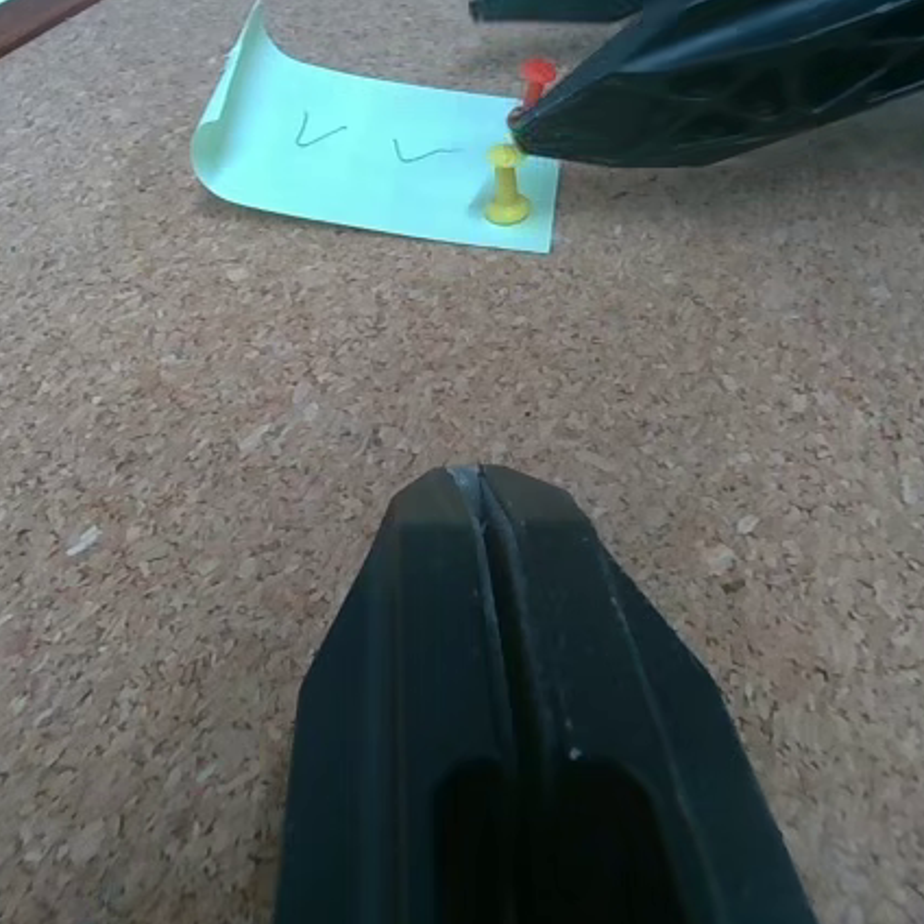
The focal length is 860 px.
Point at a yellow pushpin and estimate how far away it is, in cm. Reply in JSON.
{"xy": [508, 205], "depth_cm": 15.1}
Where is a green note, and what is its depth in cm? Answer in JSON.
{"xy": [304, 140], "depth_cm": 16.8}
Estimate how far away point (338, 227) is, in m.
0.149
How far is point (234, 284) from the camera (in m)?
0.140
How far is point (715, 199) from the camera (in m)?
0.152
